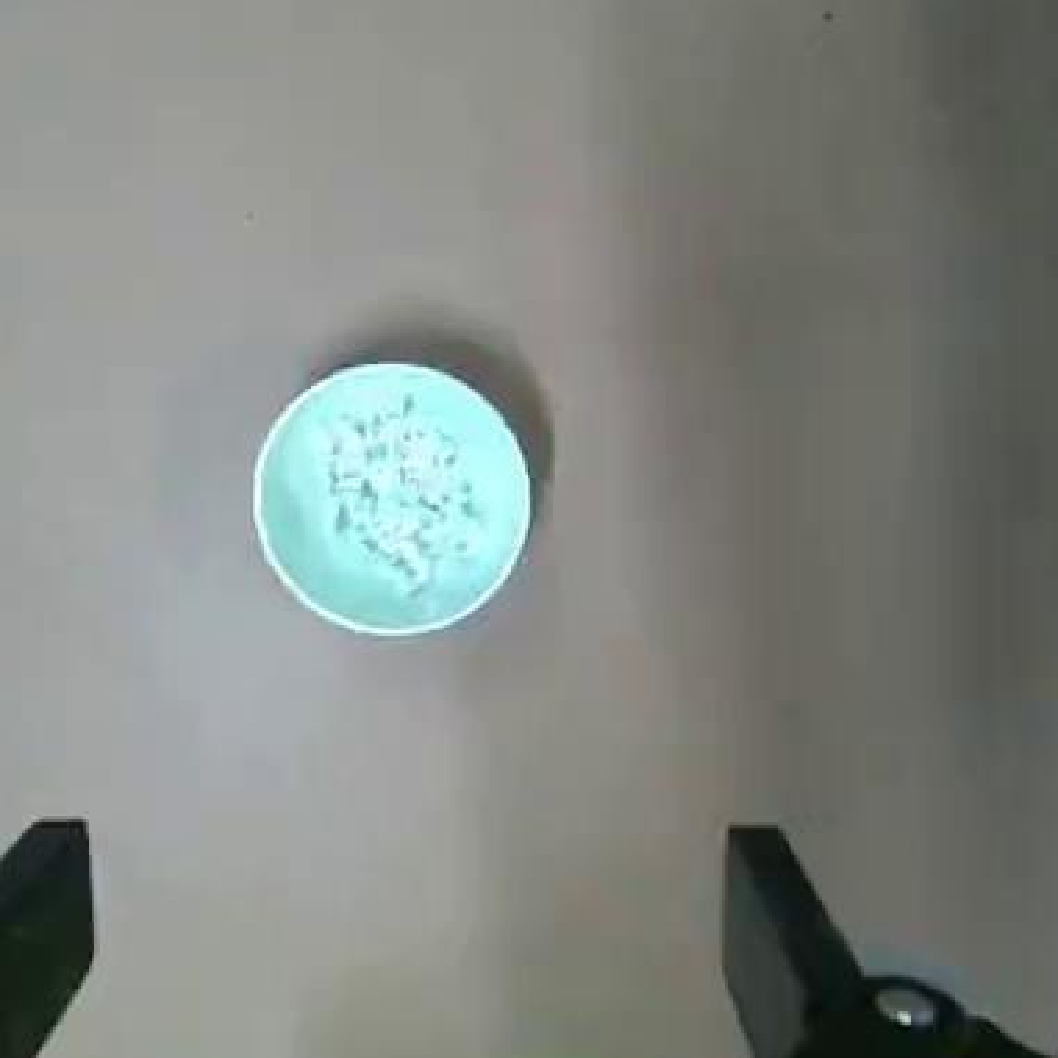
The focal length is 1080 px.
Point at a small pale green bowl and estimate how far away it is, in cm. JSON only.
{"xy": [334, 567], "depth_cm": 56.1}
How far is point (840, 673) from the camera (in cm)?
58.7
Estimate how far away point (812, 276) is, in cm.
55.1
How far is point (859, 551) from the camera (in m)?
0.575
